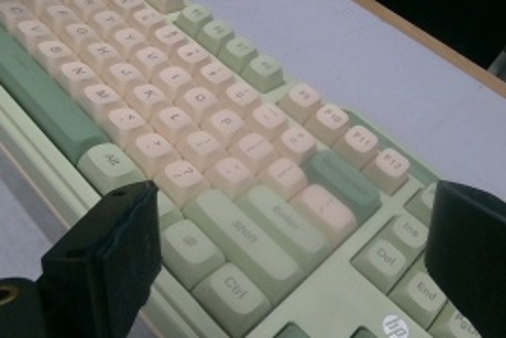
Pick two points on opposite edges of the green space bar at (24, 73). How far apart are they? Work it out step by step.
Physical size ≈ 1.8 cm
Endpoints: (7, 89), (37, 63)
Size in the image = √((37 − 7)² + (89 − 63)²) = 40 px
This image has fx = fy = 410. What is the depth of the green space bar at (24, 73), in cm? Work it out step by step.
Distance = focal length × physical size / size in the image = 410 × 1.8 / 40 = 18.4 cm
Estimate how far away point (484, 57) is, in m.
1.487
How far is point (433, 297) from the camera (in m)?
0.156
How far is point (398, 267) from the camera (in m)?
0.161
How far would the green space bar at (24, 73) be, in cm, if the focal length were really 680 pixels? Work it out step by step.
Distance = focal length × physical size / size in the image = 680 × 1.8 / 40 = 30.6 cm
